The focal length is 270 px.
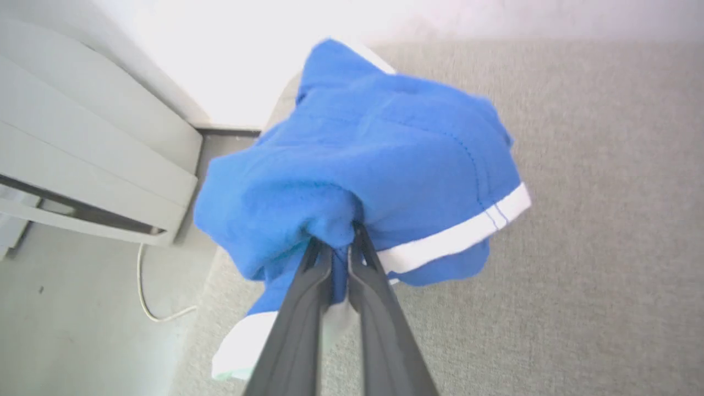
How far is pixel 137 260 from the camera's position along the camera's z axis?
2.284 feet

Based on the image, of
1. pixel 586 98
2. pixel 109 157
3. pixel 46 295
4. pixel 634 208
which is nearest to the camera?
pixel 634 208

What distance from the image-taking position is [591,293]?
14.8cm

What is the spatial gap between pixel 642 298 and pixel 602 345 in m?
0.035

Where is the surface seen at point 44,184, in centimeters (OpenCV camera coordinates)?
(-52.4, -1.5, 44.2)

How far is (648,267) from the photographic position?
145 millimetres

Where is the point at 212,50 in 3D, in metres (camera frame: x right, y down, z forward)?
(-0.287, -0.298, 0.558)

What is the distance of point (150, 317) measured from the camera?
0.616m

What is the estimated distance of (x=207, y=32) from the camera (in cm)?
51.5

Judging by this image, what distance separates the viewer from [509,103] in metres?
0.216

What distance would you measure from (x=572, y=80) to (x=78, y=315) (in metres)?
1.105

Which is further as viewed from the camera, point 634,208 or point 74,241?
point 74,241

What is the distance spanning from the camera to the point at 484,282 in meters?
0.167

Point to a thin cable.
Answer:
(142, 300)

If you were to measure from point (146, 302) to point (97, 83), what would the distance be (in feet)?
1.624

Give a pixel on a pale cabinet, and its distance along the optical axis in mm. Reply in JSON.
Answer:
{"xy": [83, 165], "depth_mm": 487}

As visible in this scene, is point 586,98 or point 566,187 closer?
point 566,187

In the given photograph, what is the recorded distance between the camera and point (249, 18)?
0.457 m

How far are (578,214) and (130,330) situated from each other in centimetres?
87.0
